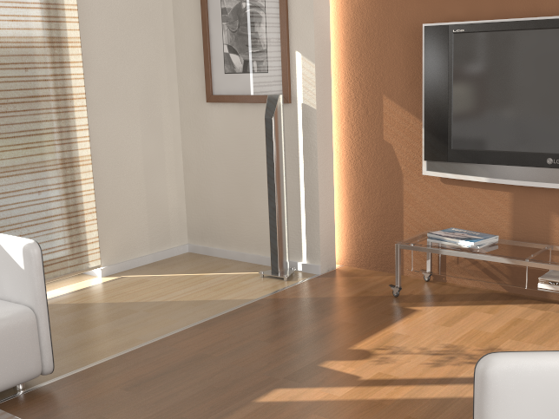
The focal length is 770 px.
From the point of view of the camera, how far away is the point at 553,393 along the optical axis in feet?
5.95

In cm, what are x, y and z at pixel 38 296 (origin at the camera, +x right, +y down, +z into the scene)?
(-102, 37, 331)

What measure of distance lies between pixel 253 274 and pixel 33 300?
1966 millimetres

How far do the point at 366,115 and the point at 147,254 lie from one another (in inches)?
72.6

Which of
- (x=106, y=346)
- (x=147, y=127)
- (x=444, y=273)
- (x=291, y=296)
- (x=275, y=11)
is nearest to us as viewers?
(x=106, y=346)

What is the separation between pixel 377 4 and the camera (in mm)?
4707

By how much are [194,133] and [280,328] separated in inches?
78.7

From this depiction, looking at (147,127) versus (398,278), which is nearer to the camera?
(398,278)

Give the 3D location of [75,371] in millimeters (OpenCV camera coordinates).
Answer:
(-936, 748, 3566)

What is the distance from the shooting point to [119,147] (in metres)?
5.21

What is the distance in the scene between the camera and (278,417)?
301 cm

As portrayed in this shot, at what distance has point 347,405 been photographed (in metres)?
3.09

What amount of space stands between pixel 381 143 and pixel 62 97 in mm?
1994

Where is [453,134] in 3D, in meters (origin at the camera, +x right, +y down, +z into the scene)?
(1.01, -0.44, 4.43)

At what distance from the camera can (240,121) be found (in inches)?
206

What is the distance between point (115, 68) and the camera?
5.12 meters

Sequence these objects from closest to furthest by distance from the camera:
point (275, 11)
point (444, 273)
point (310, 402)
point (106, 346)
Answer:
point (310, 402), point (106, 346), point (444, 273), point (275, 11)

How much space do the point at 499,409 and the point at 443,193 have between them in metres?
2.90

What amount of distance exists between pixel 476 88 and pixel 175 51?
2.25 meters

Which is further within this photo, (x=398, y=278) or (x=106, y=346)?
(x=398, y=278)

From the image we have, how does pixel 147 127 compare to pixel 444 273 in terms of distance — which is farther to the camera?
pixel 147 127

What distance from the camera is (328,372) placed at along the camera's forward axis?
11.2 ft

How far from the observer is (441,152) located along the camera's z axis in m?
4.49
